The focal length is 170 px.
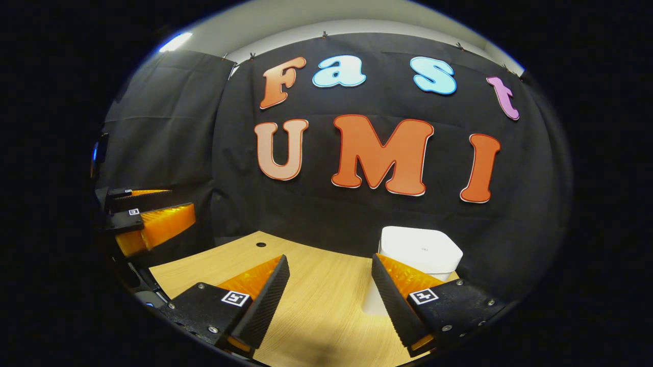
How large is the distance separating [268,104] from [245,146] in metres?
0.25

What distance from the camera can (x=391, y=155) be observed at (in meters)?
0.51

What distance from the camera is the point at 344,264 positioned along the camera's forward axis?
25.30 inches

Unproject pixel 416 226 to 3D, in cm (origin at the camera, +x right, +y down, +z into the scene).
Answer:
(34.5, 16.8, 55.9)

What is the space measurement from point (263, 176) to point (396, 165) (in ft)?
1.90

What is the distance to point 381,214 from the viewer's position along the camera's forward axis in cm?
59.3

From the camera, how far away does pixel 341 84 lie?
19.59 inches

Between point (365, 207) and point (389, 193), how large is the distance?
0.362 ft

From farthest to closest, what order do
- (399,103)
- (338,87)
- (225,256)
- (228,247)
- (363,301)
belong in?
(228,247), (225,256), (338,87), (399,103), (363,301)

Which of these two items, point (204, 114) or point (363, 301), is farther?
point (204, 114)

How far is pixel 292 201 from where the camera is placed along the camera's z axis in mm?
718

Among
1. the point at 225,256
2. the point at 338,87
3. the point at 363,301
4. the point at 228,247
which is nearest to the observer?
the point at 363,301

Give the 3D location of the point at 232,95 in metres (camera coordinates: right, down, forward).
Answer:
(-0.479, -0.534, 0.590)

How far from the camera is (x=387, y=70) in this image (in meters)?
0.42

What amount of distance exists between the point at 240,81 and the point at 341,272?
1146 millimetres

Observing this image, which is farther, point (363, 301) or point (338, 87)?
point (338, 87)

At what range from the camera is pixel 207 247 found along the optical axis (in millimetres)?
633

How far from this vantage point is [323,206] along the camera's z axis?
670 millimetres

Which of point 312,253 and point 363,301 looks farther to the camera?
point 312,253

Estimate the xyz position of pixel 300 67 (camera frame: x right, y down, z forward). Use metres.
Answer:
(-0.120, -0.608, 0.527)

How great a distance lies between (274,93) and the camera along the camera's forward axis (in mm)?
599

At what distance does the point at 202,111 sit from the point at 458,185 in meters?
1.20

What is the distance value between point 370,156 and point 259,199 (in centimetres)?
59.0
